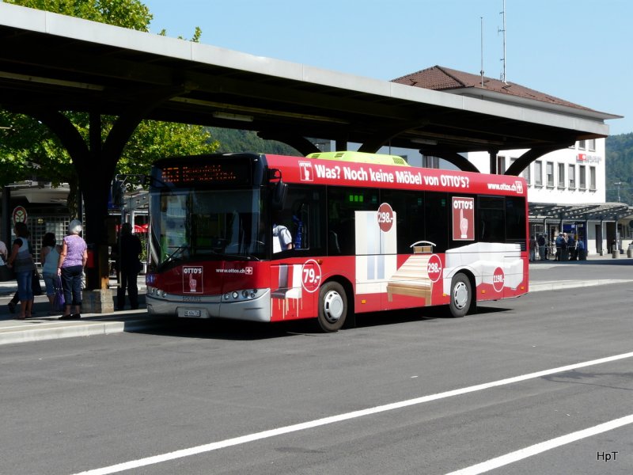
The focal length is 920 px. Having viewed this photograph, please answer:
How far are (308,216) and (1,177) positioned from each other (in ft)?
73.9

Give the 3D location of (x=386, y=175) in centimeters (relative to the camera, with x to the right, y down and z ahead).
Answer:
(128, -113, 1688)

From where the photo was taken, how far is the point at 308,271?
15039 mm

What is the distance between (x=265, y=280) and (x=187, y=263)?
145cm

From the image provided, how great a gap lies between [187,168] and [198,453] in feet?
30.2

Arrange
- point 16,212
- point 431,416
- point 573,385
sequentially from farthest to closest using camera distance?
point 16,212 → point 573,385 → point 431,416

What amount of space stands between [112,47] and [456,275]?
8305 millimetres

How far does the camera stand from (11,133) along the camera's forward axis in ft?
109

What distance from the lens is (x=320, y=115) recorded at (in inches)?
885

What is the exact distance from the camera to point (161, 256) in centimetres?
1530

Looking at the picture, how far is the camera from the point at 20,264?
55.8 ft

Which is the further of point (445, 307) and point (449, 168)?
point (449, 168)

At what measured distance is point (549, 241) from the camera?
66938 millimetres

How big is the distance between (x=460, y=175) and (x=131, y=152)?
21315 millimetres

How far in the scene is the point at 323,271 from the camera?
1531 centimetres

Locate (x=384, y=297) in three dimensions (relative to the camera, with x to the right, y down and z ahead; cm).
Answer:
(123, 108, 1673)

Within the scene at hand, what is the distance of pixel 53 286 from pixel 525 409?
1313 centimetres

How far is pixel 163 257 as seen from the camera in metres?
15.3

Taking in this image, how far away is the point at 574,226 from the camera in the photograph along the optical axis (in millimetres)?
71938

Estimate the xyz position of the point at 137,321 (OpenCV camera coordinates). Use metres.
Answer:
(-3.16, 1.47, 16.28)

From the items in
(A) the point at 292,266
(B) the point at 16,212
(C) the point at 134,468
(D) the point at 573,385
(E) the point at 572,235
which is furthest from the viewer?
(E) the point at 572,235

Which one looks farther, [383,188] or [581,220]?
[581,220]
